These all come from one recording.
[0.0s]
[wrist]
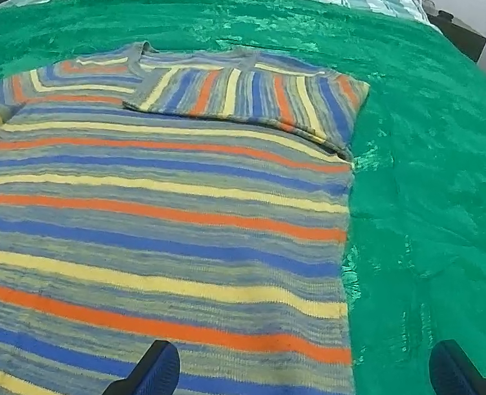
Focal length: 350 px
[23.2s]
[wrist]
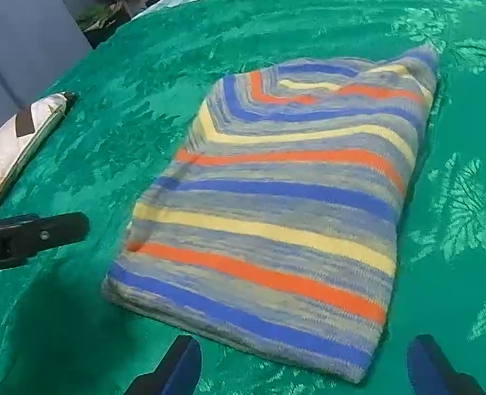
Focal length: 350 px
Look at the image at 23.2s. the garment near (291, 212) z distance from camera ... 7.8 inches.
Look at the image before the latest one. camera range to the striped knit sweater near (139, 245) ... 8.5 inches.
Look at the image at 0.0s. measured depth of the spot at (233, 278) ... 7.8 inches.
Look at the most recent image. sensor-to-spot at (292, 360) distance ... 5.8 inches.
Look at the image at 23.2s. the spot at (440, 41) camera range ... 11.5 inches.
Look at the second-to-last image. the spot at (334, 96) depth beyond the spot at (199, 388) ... 8.6 inches.
